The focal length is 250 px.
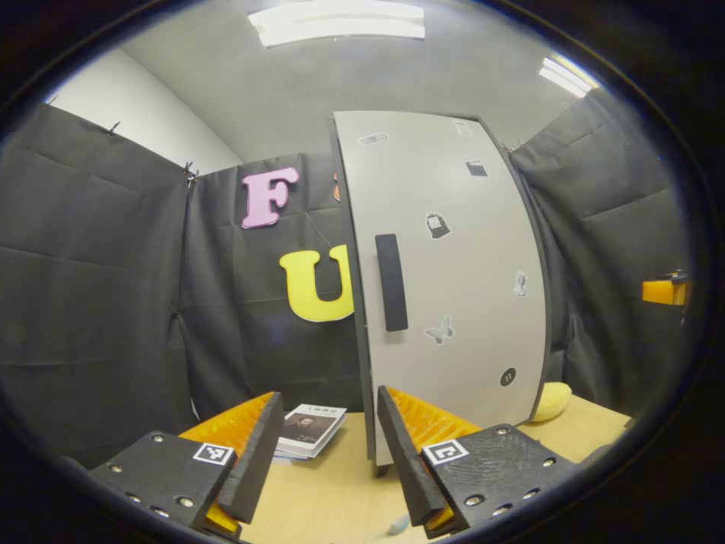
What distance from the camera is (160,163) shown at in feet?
2.877

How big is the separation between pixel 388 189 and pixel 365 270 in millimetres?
199

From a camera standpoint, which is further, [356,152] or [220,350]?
[220,350]

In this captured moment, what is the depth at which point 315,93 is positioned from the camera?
70.72 inches

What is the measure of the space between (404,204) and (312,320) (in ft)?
2.384

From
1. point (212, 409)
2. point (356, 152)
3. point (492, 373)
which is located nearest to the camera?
point (492, 373)

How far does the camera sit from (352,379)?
96.2cm

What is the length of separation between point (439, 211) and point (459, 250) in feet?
0.317

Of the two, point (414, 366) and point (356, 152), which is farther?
point (356, 152)

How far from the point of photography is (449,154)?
0.489m

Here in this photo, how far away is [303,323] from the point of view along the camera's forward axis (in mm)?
1006

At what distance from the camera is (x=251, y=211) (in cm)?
113.1

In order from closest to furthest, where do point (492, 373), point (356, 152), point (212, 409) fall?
point (492, 373) < point (356, 152) < point (212, 409)

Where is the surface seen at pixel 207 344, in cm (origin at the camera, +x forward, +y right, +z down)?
(95.5, -74.8, 40.8)

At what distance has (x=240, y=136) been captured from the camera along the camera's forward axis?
227.2cm

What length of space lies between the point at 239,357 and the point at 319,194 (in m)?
1.015

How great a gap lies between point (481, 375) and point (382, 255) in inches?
13.79

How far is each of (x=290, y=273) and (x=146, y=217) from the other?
32.13 inches

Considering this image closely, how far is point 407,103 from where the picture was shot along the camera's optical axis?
198.4cm

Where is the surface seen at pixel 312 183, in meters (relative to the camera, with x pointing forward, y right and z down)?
(1.176, -0.252, -0.530)

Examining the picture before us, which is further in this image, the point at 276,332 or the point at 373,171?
the point at 276,332

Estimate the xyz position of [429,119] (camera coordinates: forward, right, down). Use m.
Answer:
(0.512, 0.199, -0.460)

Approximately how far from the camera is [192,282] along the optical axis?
3.249ft
